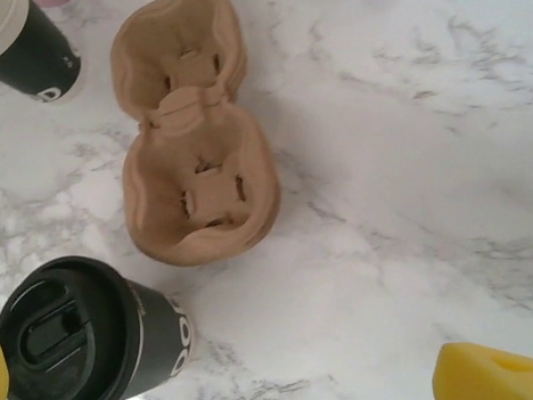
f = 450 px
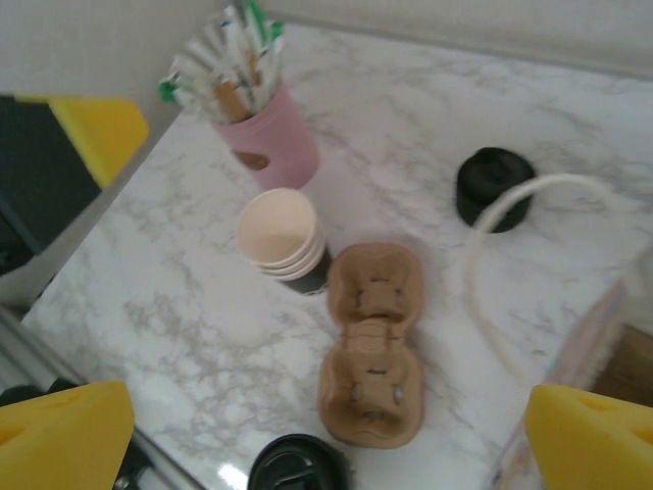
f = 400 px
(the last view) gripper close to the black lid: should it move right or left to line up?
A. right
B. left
A
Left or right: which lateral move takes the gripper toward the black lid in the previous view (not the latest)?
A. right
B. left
B
